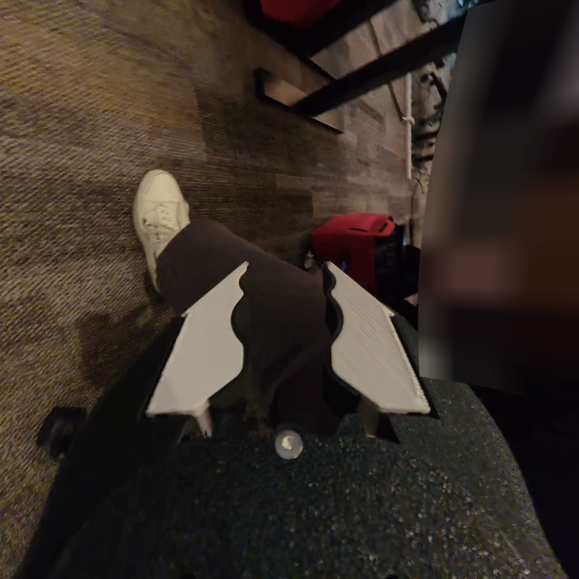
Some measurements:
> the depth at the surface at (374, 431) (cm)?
Approx. 6.6 cm
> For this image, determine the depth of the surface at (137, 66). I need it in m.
Approx. 0.519 m
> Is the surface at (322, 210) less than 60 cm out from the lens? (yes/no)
No
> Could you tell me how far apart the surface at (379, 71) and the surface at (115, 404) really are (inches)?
Approx. 41.3 in
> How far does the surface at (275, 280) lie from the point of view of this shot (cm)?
Approx. 26.2 cm
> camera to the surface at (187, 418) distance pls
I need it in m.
Approx. 0.061 m
